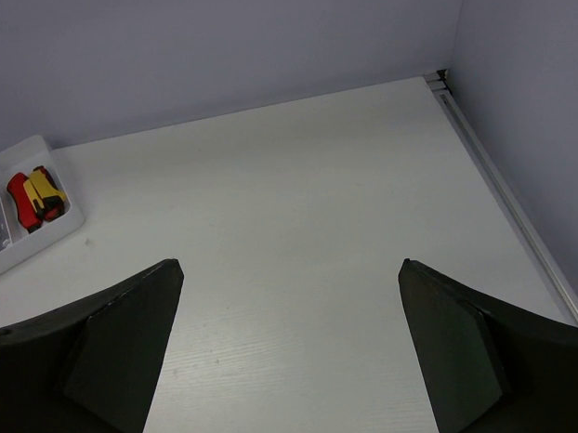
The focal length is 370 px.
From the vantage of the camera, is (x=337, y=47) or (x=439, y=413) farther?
(x=337, y=47)

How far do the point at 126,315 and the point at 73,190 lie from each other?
0.650 m

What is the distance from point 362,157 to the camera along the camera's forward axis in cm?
58.9

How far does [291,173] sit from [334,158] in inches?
2.91

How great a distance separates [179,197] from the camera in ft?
1.971

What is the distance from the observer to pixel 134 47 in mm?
607

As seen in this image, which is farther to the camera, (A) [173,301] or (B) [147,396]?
(A) [173,301]

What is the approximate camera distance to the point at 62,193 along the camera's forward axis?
61.6 centimetres

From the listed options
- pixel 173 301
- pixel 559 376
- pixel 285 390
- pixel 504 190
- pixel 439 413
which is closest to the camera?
pixel 559 376

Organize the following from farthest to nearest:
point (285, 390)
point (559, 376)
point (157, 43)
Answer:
point (157, 43), point (285, 390), point (559, 376)

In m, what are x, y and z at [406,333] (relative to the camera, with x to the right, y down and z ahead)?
(0.135, 0.134, 0.418)

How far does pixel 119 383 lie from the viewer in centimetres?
9.7

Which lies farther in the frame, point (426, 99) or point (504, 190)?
point (426, 99)

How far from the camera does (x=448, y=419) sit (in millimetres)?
102

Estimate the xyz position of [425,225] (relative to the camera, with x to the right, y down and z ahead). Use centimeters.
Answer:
(18.5, 1.2, 49.8)

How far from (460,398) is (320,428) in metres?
0.330

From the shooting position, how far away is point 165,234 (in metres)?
0.558

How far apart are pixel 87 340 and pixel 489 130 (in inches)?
25.49

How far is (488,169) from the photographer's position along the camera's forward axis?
21.63 inches

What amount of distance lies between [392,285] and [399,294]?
0.043ft

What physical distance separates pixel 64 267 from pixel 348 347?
0.438 m

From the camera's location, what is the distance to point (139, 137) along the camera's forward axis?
71.2cm

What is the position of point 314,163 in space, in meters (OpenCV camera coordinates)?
(0.042, -0.087, 0.599)
